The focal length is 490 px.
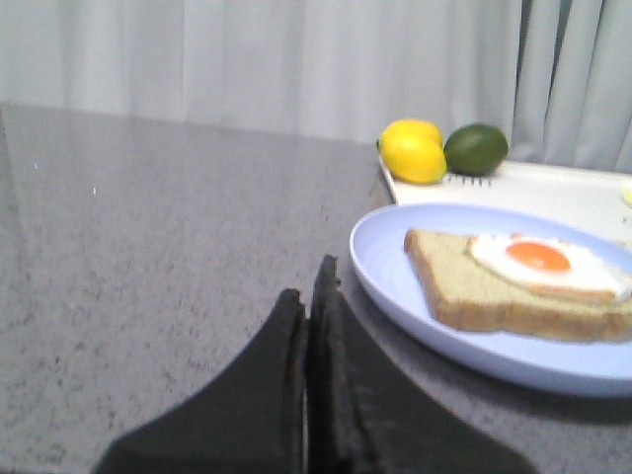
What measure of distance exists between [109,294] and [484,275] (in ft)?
0.78

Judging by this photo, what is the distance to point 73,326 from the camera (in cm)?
26.7

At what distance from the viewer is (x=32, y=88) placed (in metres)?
0.74

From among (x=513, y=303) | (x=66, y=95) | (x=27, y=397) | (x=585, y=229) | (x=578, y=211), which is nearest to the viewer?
(x=27, y=397)

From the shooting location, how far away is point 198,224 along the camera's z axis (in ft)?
1.34

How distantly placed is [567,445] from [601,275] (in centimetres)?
13.5

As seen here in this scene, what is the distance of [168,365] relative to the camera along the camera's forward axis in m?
0.24

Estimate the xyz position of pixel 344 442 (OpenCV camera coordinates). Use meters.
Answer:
(0.004, 0.030, 0.064)

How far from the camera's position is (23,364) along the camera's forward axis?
236 mm

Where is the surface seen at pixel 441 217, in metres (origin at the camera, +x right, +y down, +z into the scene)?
(0.108, 0.000, 0.420)

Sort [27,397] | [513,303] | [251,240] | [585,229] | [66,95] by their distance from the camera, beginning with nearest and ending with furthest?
[27,397] < [513,303] < [251,240] < [585,229] < [66,95]

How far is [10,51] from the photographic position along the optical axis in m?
0.72

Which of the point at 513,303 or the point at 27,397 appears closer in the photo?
the point at 27,397

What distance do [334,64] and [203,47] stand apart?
0.19 m

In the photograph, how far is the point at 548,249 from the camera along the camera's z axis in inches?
13.06

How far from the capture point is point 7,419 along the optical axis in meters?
0.20

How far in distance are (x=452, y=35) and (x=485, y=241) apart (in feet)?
1.49

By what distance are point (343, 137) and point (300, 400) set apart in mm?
694

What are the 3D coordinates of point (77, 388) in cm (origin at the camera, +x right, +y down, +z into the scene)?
(-10.9, 7.8, 22.5)

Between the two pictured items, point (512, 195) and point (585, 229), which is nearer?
point (585, 229)

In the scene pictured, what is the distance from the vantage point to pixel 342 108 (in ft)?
2.44

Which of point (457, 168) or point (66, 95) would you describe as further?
point (66, 95)

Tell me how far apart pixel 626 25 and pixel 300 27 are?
1.506 feet
